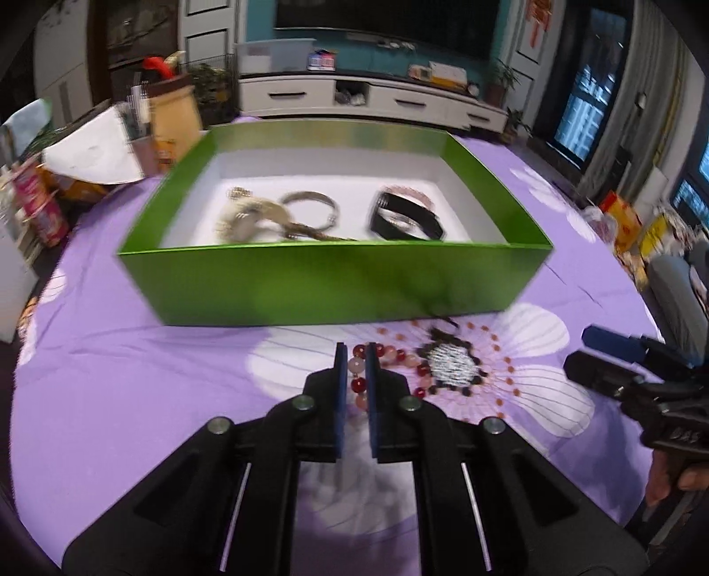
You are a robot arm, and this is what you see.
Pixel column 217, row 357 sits 15.5 centimeters from the camera.
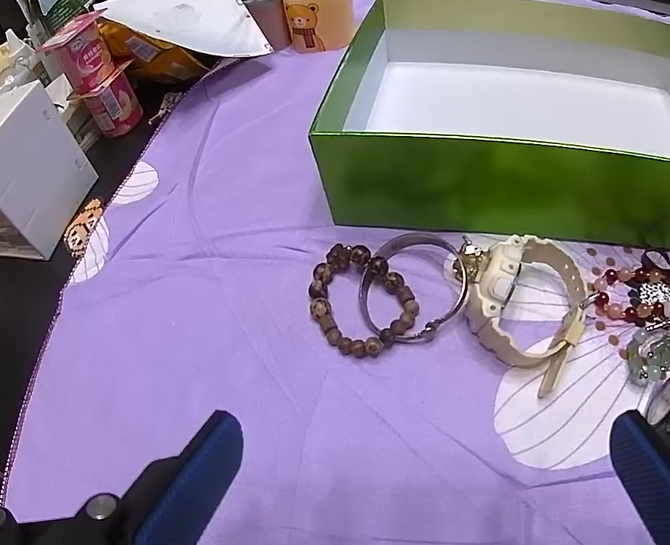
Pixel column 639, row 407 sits 17.9 centimeters from the camera.
